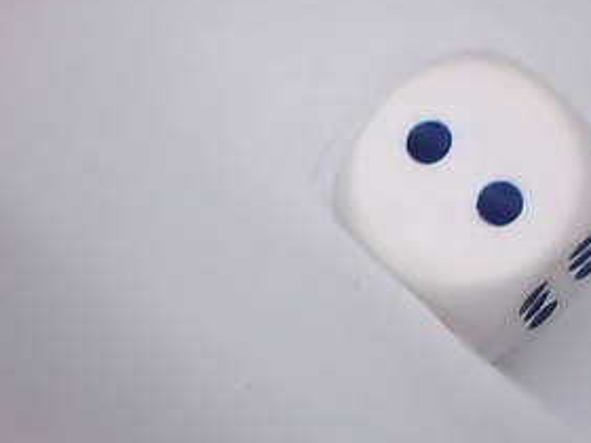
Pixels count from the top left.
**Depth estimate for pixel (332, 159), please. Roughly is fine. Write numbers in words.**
Forty-two centimetres.

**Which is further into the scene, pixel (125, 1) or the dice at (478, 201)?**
Pixel (125, 1).

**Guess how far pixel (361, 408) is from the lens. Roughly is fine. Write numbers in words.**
Thirty-eight centimetres.

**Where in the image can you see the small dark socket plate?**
Not in frame.

